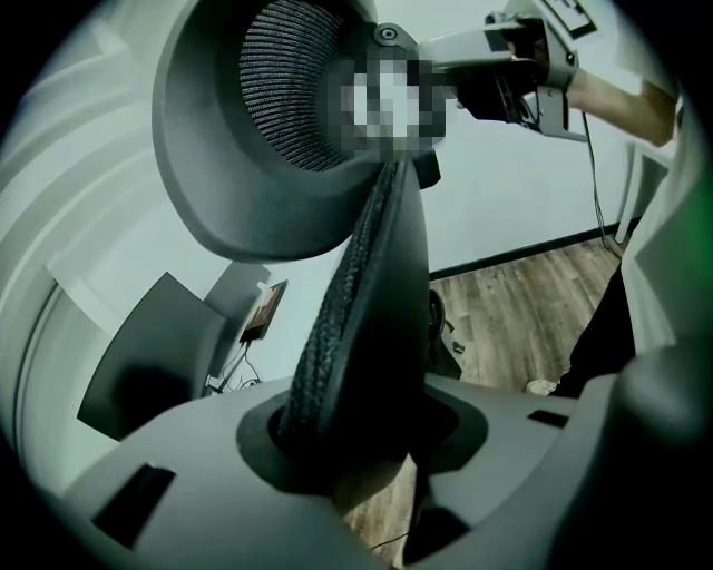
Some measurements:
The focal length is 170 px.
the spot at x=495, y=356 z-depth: 27 inches.
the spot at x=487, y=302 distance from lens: 34 inches.
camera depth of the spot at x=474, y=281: 39 inches.
